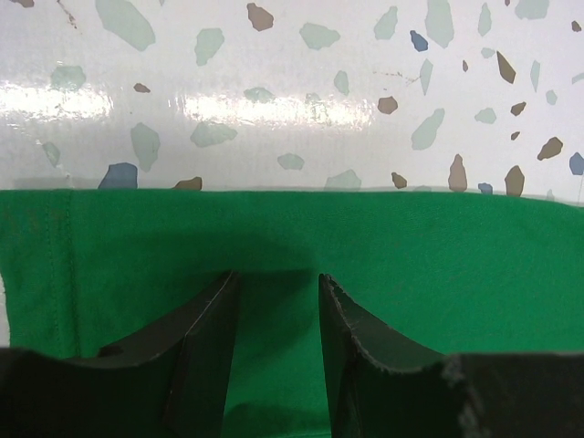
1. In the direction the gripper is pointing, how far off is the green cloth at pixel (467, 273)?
approx. 0.9 inches
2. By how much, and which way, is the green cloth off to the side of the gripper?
right by 3.9 inches
